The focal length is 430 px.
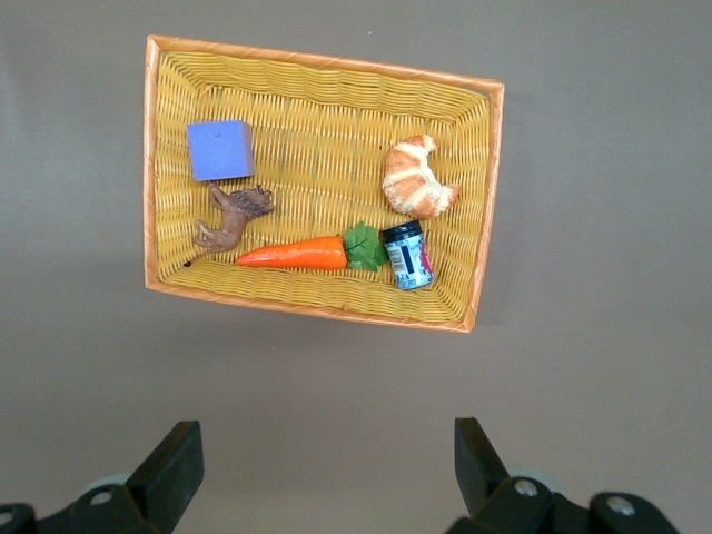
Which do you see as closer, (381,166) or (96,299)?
(381,166)

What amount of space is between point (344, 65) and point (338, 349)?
1.136 ft

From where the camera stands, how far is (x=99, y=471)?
605mm

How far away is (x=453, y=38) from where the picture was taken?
51.6 centimetres

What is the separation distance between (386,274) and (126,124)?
379 mm

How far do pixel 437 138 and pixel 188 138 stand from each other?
11.44 inches

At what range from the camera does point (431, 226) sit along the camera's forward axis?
54.5 cm

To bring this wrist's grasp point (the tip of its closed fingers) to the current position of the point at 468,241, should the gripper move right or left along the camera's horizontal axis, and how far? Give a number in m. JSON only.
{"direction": "right", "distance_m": 0.141}

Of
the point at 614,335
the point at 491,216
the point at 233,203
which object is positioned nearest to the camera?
the point at 491,216

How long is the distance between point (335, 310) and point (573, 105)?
0.384m

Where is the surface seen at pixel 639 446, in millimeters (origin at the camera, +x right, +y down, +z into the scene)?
(387, 245, 588)

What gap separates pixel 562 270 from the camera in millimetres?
554

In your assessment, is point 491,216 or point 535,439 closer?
point 491,216

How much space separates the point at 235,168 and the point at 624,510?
1.531 ft

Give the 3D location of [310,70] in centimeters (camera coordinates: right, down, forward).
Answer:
(-5.2, -21.6, 46.8)

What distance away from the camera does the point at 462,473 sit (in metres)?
0.138

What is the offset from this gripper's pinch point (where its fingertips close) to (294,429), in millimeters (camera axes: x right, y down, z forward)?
(-78, 162, 428)

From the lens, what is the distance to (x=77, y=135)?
541 millimetres

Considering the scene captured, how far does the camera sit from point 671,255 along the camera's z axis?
1.801 ft

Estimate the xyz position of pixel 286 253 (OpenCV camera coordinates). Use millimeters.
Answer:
(-89, -19, 531)

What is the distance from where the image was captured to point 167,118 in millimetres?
486

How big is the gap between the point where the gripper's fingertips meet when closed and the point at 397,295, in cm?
38.2

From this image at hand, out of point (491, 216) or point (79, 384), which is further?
point (79, 384)

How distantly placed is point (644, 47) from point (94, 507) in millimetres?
663

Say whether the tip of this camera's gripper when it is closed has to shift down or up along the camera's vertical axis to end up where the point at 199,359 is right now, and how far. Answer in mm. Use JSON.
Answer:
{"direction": "down", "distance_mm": 63}

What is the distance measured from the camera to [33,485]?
61.0 centimetres

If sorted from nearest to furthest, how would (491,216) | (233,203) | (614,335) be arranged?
(491,216)
(233,203)
(614,335)
